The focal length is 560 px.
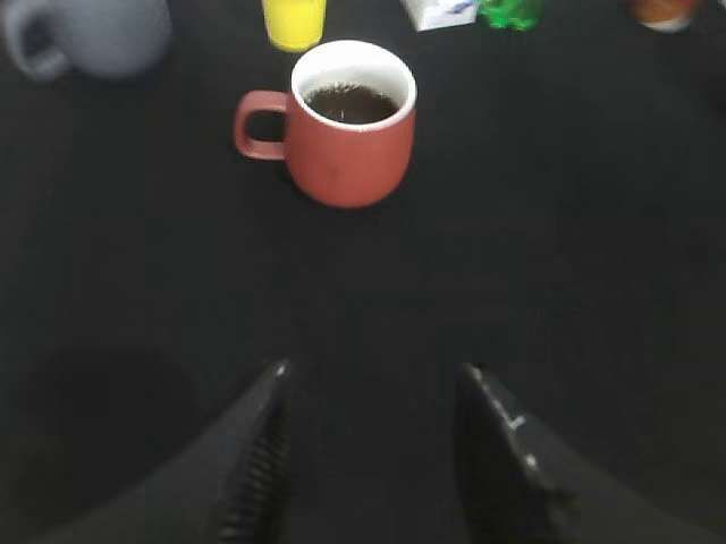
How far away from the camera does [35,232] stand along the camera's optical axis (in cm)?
35.4

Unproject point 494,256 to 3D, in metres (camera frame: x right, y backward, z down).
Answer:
(0.089, -0.381, 0.002)

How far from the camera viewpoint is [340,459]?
0.988ft

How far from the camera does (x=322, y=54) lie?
360mm

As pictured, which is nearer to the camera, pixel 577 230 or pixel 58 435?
pixel 58 435

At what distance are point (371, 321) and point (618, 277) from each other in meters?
0.18

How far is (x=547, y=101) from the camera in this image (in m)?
0.47

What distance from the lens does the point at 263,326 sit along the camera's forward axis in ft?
1.10

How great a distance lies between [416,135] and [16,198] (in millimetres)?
281

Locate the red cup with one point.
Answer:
(348, 124)

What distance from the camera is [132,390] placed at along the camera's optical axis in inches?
12.18

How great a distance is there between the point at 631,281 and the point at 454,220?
0.13m

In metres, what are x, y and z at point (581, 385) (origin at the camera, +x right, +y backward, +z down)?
(0.132, -0.339, 0.080)

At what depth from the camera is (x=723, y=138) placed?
0.47 meters

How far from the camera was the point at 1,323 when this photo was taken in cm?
32.2

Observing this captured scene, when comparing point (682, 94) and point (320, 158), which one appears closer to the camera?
point (320, 158)

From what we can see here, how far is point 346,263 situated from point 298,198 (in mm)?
61

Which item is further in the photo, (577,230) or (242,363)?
(577,230)
